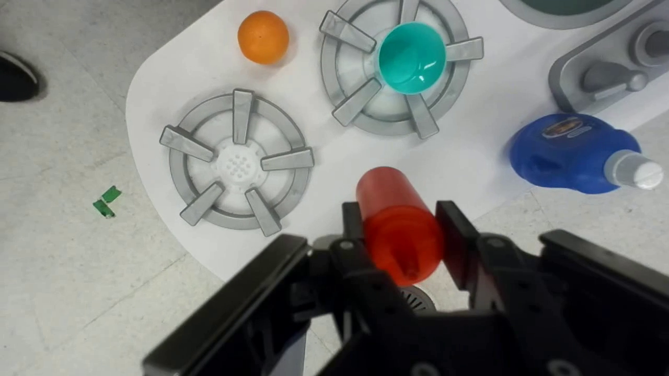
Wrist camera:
<question>Held at the same distance in front of a wrist camera, which would block more of the view, the teal cup or the burner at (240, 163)?</question>
<answer>the burner</answer>
<question>If the burner and the red bottle at (403, 231) were packed into a tray keeping their left-to-right order from the photo, which end would the burner go in, left or right?</question>
<answer>left</answer>
<question>Someone meant to say 'the right one' of the teal cup and the orange ball, as the camera sees them, but said 'the left one' by mistake. Which did they intend, the teal cup or the orange ball?</question>
<answer>the teal cup</answer>
<question>So that the arms' paths don't cross, which object should the left-hand arm in the image handle, the red bottle at (403, 231) or the burner?</question>
<answer>the burner</answer>
<question>Compared with the red bottle at (403, 231), does the burner have more room between it and the photo's bottom edge?</question>
<answer>yes</answer>
<question>After rotating the frame by 180°, which direction from the orange ball, left or right, would you look to find the teal cup?</question>
<answer>left</answer>
